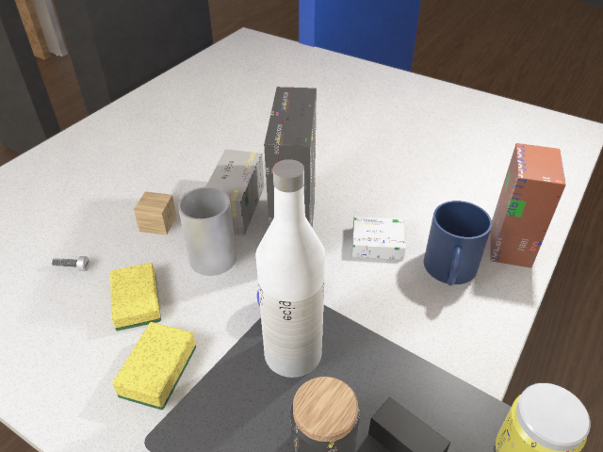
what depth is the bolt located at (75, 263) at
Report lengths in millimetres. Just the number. 826
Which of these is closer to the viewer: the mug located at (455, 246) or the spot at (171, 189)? mug located at (455, 246)
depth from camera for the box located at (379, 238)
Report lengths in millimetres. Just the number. 846
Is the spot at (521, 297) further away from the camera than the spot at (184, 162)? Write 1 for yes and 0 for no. 0
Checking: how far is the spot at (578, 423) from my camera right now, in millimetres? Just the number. 543
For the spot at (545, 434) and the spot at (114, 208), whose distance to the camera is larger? spot at (114, 208)
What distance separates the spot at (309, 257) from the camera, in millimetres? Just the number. 567
